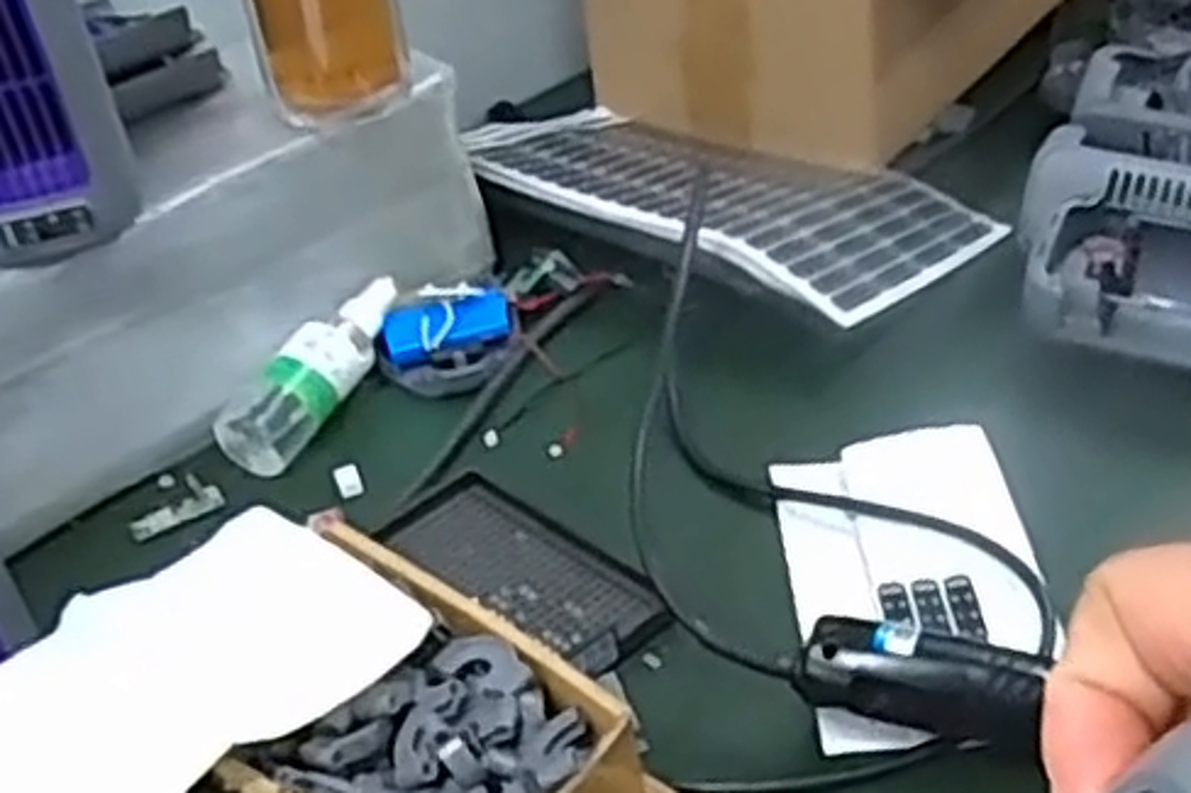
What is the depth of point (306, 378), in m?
0.737
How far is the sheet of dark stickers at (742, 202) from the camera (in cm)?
87.1
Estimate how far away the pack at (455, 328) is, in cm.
80.3
